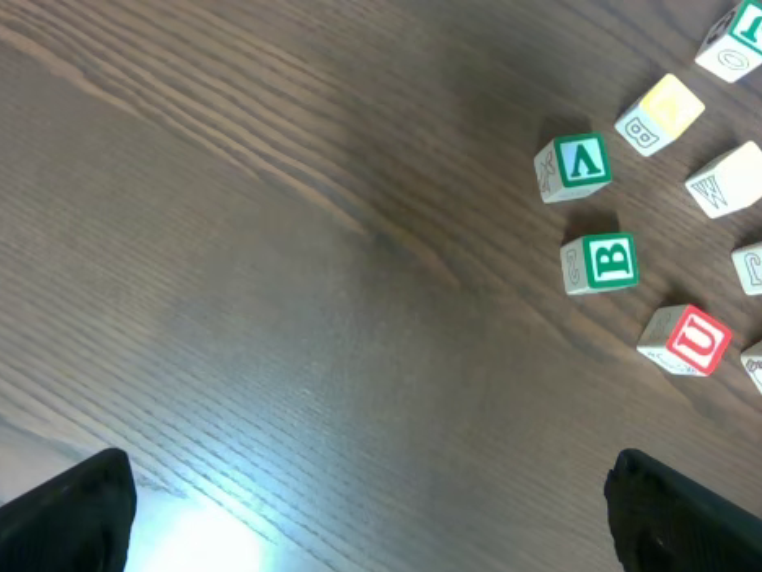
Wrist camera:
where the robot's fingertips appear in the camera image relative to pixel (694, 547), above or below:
above
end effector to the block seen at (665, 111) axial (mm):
253
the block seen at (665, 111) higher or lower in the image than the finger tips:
higher
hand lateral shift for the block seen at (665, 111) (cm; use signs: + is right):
17
